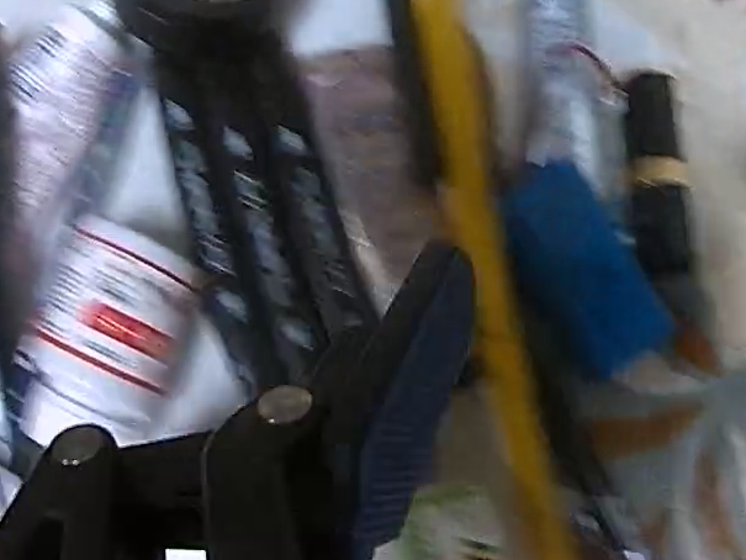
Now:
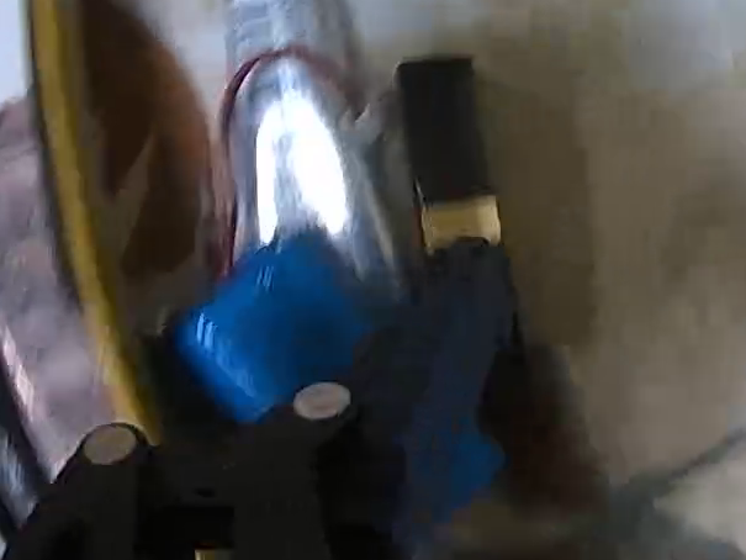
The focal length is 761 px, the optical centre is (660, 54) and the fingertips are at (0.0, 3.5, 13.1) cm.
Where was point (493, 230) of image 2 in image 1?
[682, 183]
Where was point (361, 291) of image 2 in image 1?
[602, 208]
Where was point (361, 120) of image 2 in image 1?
[610, 102]
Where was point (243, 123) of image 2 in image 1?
[541, 90]
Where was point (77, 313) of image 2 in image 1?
[424, 192]
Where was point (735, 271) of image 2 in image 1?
out of view
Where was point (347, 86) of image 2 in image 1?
[606, 79]
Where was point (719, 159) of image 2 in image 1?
out of view
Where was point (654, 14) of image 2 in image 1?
out of view
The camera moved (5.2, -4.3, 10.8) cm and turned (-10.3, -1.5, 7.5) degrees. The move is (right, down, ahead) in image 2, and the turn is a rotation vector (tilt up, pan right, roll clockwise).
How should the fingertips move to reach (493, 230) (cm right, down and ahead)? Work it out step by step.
Match in image 1: (682, 183)
Lens distortion: small
Corrected for the turn = (682, 183) rotated by (10.3, 1.5, -7.5) degrees = (709, 40)
Shift in x = 709 - 493 = 216 px
Pixels from centre = 709 - 660 = 49 px
Depth = (focal length * move right - pixels from centre * move ahead) / shift = (761 * 5.2 - 49 * 10.8) / 216 = (3957.2 - 529.2) / 216 = 3428 / 216 = 15.9 cm
Right of the camera ~ -3.6 cm
Down from the camera ~ 3.8 cm
From the fingertips = (right, down, depth) - fingertips = (-3.6, 3.8, 15.9) - (0.0, 3.5, 13.1) = (-3.6, 0.3, 2.8) cm
Between the fingers? no
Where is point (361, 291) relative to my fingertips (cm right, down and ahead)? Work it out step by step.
Match in image 1: (602, 208)
Lens distortion: too large to triangulate
Depth by eye ~ 14.3 cm
Right of the camera ~ -6.2 cm
Down from the camera ~ 4.9 cm
From the fingertips = (right, down, depth) - fingertips = (-6.2, 4.9, 14.3) - (0.0, 3.5, 13.1) = (-6.2, 1.4, 1.2) cm
Between the fingers? no
